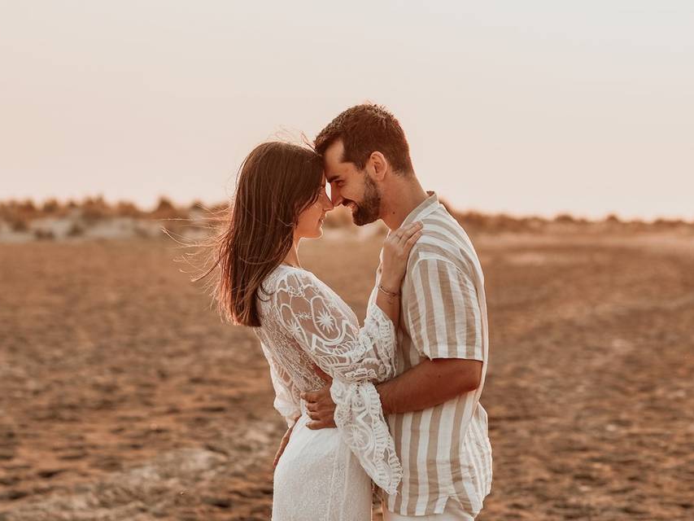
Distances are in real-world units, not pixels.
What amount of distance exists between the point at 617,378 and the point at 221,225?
9.09 metres

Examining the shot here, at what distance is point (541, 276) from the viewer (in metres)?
28.2

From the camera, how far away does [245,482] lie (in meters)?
6.92

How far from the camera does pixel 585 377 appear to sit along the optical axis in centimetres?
1161

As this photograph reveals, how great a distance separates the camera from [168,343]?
13780 mm

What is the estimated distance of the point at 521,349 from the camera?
45.9ft

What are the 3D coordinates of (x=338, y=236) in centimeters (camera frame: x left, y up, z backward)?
(53, 144, -5152)

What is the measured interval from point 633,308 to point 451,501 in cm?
1733

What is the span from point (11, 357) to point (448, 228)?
10.5m

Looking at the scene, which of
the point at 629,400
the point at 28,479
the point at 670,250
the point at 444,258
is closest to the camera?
the point at 444,258

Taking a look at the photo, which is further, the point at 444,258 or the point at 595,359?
the point at 595,359

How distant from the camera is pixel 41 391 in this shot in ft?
33.8

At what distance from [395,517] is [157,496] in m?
3.70

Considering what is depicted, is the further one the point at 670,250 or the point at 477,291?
the point at 670,250

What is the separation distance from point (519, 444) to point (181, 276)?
18031 mm

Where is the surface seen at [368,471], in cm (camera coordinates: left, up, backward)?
(-8, -79, -321)

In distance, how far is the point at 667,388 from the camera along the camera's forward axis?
421 inches

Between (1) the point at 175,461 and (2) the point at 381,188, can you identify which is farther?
(1) the point at 175,461

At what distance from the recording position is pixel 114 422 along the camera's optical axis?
884 centimetres

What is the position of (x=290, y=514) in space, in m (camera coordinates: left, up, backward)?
(0.22, -0.99, -3.37)

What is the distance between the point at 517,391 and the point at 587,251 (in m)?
34.6

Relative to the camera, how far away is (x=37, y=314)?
16.5 meters

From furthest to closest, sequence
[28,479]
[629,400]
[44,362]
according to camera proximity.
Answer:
1. [44,362]
2. [629,400]
3. [28,479]
